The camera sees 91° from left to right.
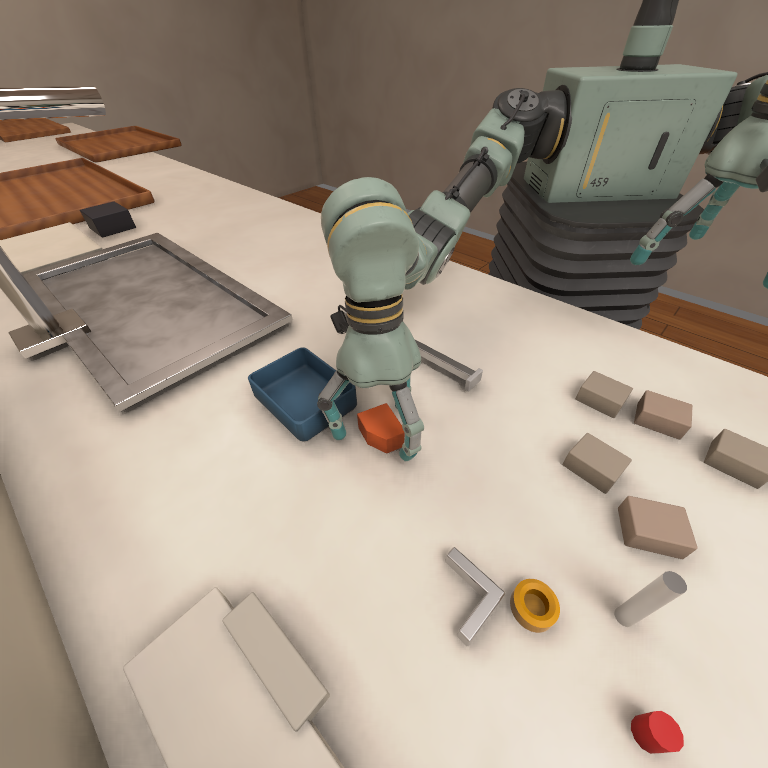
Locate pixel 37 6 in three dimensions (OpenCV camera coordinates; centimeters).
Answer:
(-207.6, -226.2, 224.8)

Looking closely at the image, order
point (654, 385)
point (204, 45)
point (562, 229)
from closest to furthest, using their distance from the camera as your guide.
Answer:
point (654, 385), point (562, 229), point (204, 45)

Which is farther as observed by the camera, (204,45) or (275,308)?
(204,45)

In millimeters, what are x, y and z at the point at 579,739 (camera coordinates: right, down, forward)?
(149, 271, 286)

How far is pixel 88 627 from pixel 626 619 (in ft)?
1.596

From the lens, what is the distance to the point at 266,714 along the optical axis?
0.884ft

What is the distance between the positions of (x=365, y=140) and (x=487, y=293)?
3.520 metres

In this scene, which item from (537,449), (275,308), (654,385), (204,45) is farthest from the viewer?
(204,45)

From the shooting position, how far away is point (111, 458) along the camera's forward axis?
1.580 ft

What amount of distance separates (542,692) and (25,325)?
38.01 inches

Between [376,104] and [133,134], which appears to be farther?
[376,104]

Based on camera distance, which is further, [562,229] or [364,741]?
[562,229]

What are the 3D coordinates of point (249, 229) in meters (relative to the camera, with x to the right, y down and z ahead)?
(-0.365, -0.419, 1.018)

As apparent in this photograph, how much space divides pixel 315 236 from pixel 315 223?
0.293 ft

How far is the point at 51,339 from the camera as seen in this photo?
24.63 inches

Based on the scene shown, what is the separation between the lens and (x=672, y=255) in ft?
2.533

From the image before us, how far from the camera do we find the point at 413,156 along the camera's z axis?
328.0cm

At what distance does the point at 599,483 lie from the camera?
16.94 inches

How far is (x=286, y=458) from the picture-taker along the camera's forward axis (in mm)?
477

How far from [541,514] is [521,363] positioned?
0.852 ft

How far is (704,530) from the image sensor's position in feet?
1.313

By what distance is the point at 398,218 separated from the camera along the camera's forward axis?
0.309 m

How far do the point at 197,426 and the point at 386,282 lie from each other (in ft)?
1.136
